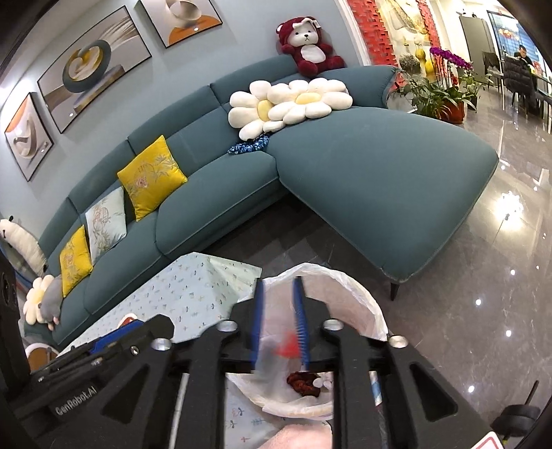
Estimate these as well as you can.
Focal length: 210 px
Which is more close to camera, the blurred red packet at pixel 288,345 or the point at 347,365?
the point at 347,365

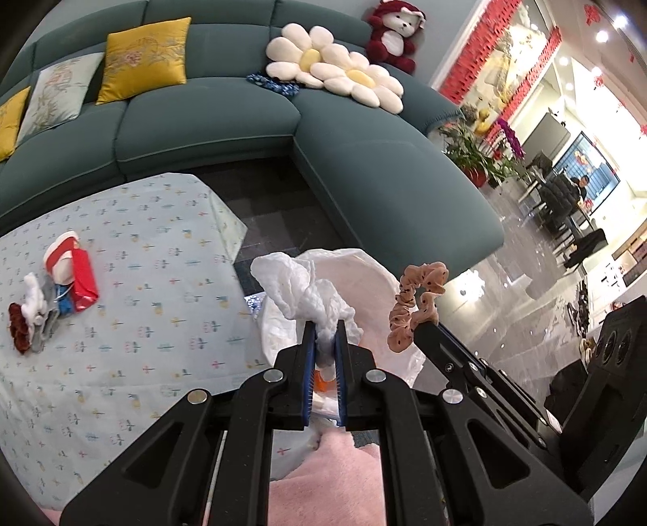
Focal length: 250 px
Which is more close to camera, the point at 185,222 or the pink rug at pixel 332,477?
the pink rug at pixel 332,477

